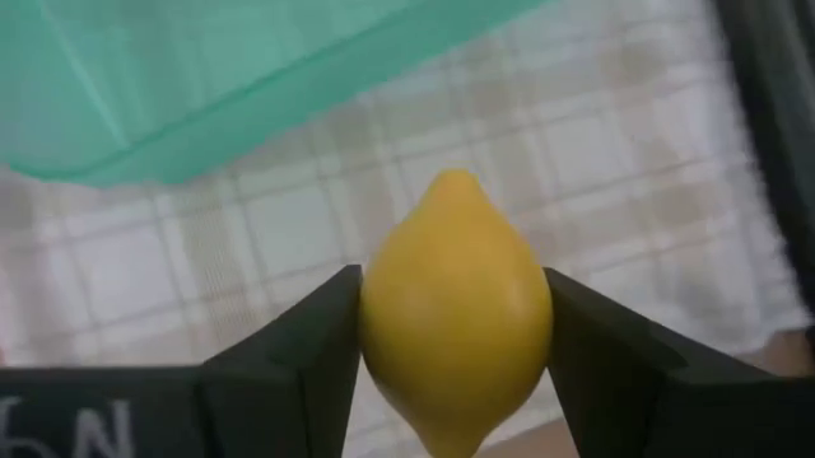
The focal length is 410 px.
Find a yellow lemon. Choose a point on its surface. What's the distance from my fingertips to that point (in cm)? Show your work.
Where the fingertips would meet: at (446, 294), depth ≈ 10.9 cm
Yellow lemon: at (455, 312), depth ≈ 8.0 cm
Forward = object depth - fingertip depth = 8.0 - 10.9 = -2.9 cm
Right of the fingertips ≈ -0.1 cm
Down from the fingertips ≈ -0.1 cm
Total distance = √(forward² + right² + down²) = √((-2.9)² + (-0.1)² + (-0.1)²) = 2.9 cm
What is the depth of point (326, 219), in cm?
18.9
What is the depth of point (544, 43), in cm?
21.0
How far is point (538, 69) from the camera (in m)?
0.21
